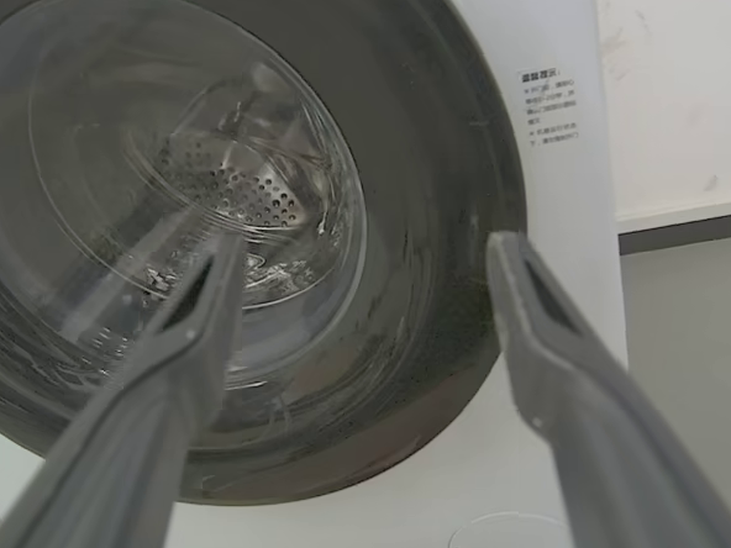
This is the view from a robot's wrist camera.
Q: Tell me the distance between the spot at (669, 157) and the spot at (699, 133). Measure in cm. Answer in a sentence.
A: That's roughly 4.9 centimetres.
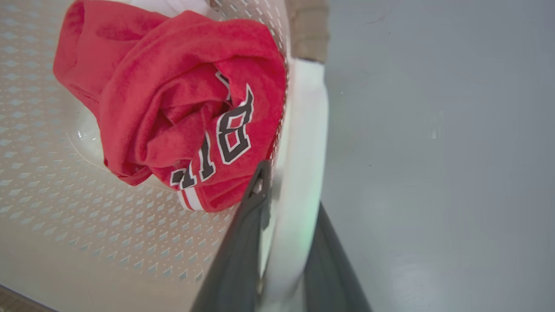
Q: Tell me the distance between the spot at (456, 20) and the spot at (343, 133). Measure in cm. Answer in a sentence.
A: That's roughly 14.0 centimetres.
